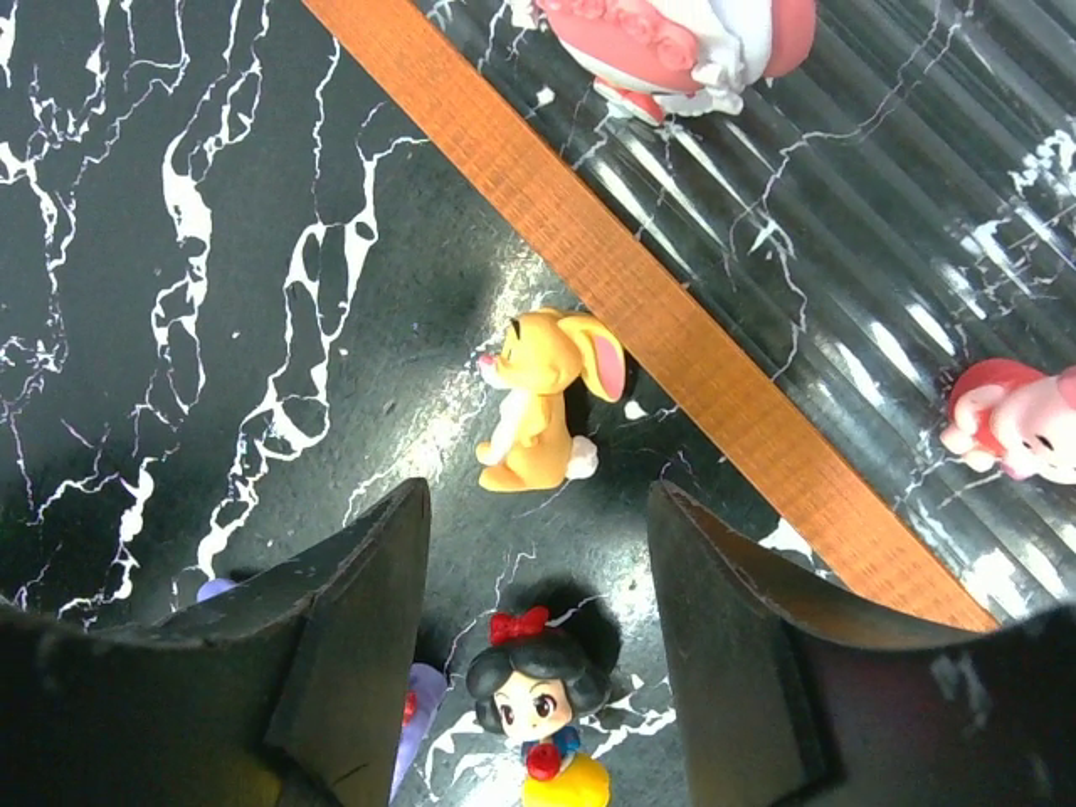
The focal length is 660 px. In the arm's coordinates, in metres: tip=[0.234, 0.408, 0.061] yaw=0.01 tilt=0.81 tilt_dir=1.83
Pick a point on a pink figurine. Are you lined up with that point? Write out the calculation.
Pink figurine: pixel (1011, 411)
Spot straight below the gripper: (566, 472)
Error right in the picture ≈ 0.092 m
Error up in the picture ≈ 0.021 m
Picture right, in the arm's axes = (cos(yaw), sin(yaw)) = (cos(0.01), sin(0.01)) = (1.000, 0.010)
Picture up, in the arm's axes = (-sin(yaw), cos(yaw)) = (-0.010, 1.000)
Move = error right × picture right + error up × picture up = 0.092 × (1.000, 0.010) + 0.021 × (-0.010, 1.000) = (0.092, 0.022) m
Goal = tip + move = (0.234, 0.408) + (0.092, 0.022) = (0.326, 0.430) m
Length of the move = √(0.092² + 0.022²) = 0.095 m
Lined up (within 0.02 m)? 0.095 ≥ 0.02, so no
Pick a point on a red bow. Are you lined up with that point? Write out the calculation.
Red bow: pixel (506, 626)
Spot straight below the gripper: (566, 472)
Error right in the picture ≈ -0.018 m
Error up in the picture ≈ -0.047 m
Picture right, in the arm's axes = (cos(yaw), sin(yaw)) = (cos(0.01), sin(0.01)) = (1.000, 0.010)
Picture up, in the arm's axes = (-sin(yaw), cos(yaw)) = (-0.010, 1.000)
Move = error right × picture right + error up × picture up = -0.018 × (1.000, 0.010) + (-0.047) × (-0.010, 1.000) = (-0.018, -0.047) m
Goal = tip + move = (0.234, 0.408) + (-0.018, -0.047) = (0.216, 0.361) m
Length of the move = √((-0.018)² + (-0.047)²) = 0.050 m
Lined up (within 0.02 m)? 0.050 ≥ 0.02, so no
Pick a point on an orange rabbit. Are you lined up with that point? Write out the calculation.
Orange rabbit: pixel (550, 348)
Spot straight below the gripper: (566, 472)
Error right in the picture ≈ -0.003 m
Error up in the picture ≈ 0.033 m
Picture right, in the arm's axes = (cos(yaw), sin(yaw)) = (cos(0.01), sin(0.01)) = (1.000, 0.010)
Picture up, in the arm's axes = (-sin(yaw), cos(yaw)) = (-0.010, 1.000)
Move = error right × picture right + error up × picture up = -0.003 × (1.000, 0.010) + 0.033 × (-0.010, 1.000) = (-0.003, 0.033) m
Goal = tip + move = (0.234, 0.408) + (-0.003, 0.033) = (0.231, 0.441) m
Length of the move = √((-0.003)² + 0.033²) = 0.033 m
Lined up (within 0.02 m)? 0.033 ≥ 0.02, so no
